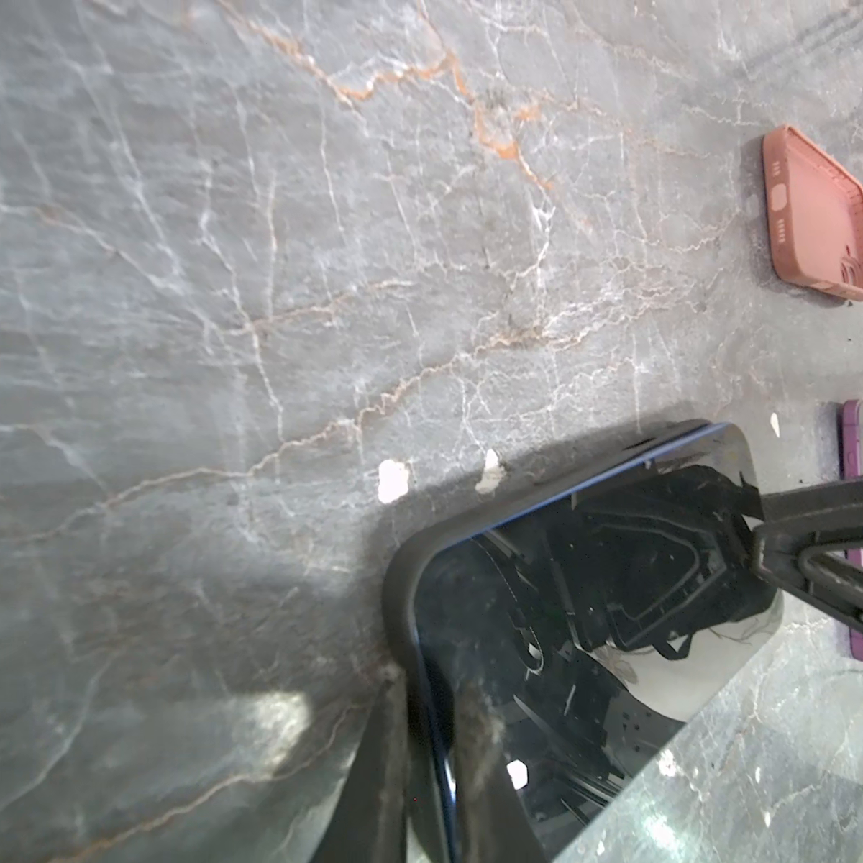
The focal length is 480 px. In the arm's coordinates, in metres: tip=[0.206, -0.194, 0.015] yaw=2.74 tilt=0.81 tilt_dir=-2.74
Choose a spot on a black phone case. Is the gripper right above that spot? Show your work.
Black phone case: at (398, 590)
Going straight down, the gripper lands at: (424, 703)
Offset right in the picture ≈ -0.002 m
Offset up in the picture ≈ 0.020 m
Picture right, in the arm's axes = (cos(yaw), sin(yaw)) = (cos(2.74), sin(2.74)) = (-0.920, 0.391)
Picture up, in the arm's axes = (-sin(yaw), cos(yaw)) = (-0.391, -0.920)
Move = offset right × picture right + offset up × picture up = -0.002 × (-0.920, 0.391) + 0.020 × (-0.391, -0.920) = (-0.006, -0.019) m
Goal = tip + move = (0.206, -0.194) + (-0.006, -0.019) = (0.200, -0.213) m
Distance to move = √((-0.006)² + (-0.019)²) = 0.01992 m
Lined up (within 0.02 m)? 0.01992 < 0.02, so yes
